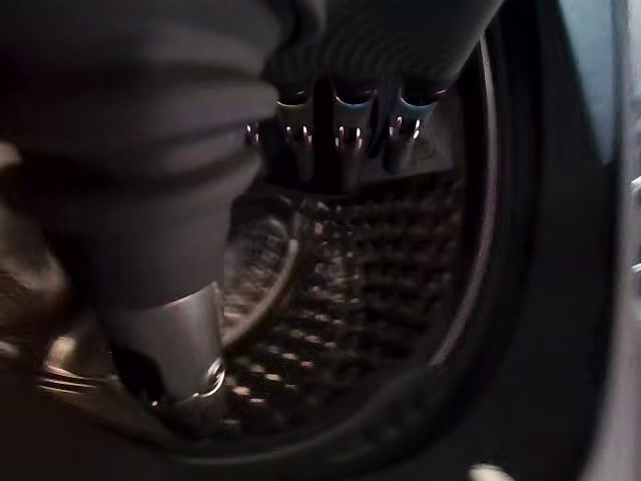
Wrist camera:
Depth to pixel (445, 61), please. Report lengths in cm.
7.6
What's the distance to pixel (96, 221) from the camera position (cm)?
5.4
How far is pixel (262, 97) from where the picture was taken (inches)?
2.4
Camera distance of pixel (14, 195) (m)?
0.054
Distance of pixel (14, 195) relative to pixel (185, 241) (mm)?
28
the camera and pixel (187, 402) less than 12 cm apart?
yes
